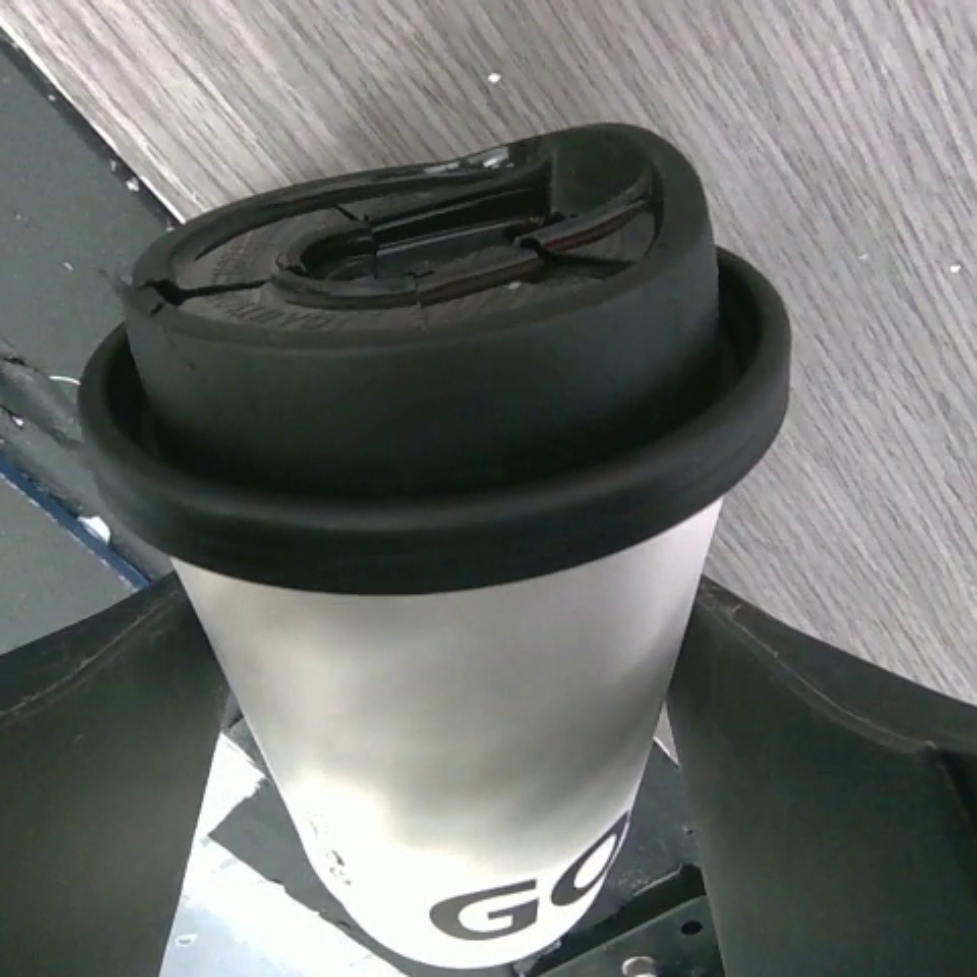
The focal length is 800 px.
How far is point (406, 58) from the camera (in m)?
0.131
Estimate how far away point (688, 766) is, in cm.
12.7
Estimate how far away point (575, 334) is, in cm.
7.4
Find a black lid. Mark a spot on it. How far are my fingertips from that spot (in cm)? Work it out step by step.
Where the fingertips would meet: at (444, 584), depth ≈ 14.9 cm
Black lid: at (485, 381), depth ≈ 7.2 cm
Forward = object depth − fingertip depth = 7.2 − 14.9 = -7.7 cm
Right of the fingertips ≈ 0.5 cm
Down from the fingertips ≈ -2.8 cm
Total distance = √(forward² + right² + down²) = √((-7.7)² + 0.5² + (-2.8)²) = 8.2 cm
